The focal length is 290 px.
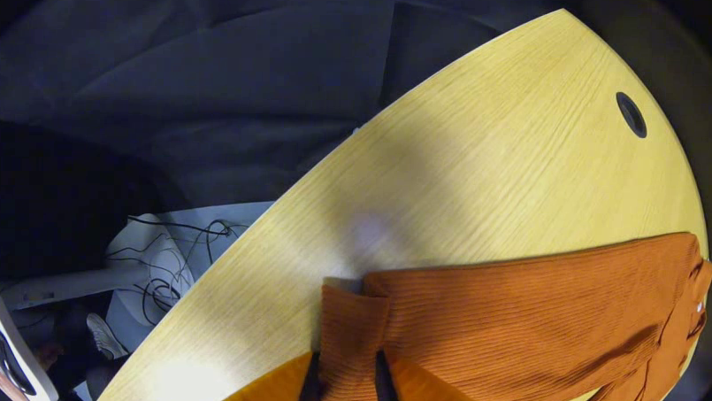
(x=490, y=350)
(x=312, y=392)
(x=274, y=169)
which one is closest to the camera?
(x=312, y=392)

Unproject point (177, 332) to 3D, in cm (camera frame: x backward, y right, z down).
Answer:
(-12.7, -10.8, 8.5)

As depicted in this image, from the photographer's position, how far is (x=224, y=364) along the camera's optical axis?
126 mm

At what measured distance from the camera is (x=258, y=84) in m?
0.506

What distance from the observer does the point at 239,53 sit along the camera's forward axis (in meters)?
0.405

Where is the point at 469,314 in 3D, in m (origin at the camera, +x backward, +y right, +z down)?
(-0.135, 0.064, 0.070)

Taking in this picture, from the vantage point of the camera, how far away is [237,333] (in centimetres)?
13.0

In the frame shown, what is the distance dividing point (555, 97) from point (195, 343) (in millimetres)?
319

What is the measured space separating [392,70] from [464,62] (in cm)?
41.0

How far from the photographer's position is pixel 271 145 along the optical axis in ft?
2.592

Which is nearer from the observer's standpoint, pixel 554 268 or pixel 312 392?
pixel 312 392

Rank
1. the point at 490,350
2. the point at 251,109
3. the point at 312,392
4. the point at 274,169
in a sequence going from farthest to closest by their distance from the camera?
the point at 274,169
the point at 251,109
the point at 490,350
the point at 312,392

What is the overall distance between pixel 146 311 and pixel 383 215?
1.103 m

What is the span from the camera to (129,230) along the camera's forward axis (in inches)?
31.43

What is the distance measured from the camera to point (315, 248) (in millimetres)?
143

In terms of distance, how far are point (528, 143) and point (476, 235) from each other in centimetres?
8.3

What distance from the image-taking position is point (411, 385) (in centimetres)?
9.1

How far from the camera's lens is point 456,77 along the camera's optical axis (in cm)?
16.6

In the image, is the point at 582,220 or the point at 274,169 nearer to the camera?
the point at 582,220

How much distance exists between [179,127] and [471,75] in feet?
2.257

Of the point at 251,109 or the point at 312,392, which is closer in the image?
the point at 312,392

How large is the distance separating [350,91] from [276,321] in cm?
57.2

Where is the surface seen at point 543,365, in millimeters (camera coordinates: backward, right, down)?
(-132, 133, 122)
